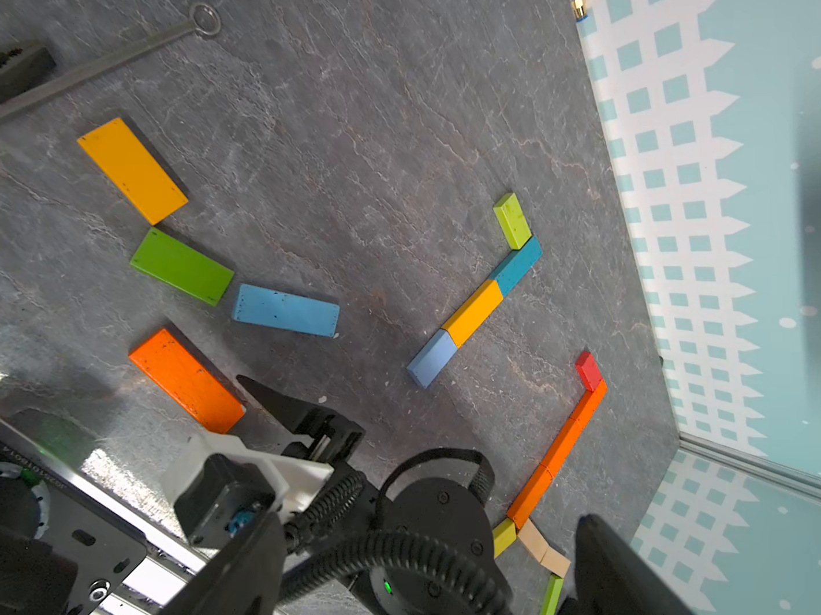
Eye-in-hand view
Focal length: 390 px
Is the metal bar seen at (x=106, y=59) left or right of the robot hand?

Left!

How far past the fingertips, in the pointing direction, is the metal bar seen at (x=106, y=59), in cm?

Something like 23.7 centimetres.

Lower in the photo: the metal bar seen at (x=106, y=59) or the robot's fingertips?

In the photo, the robot's fingertips appear lower than the metal bar seen at (x=106, y=59).

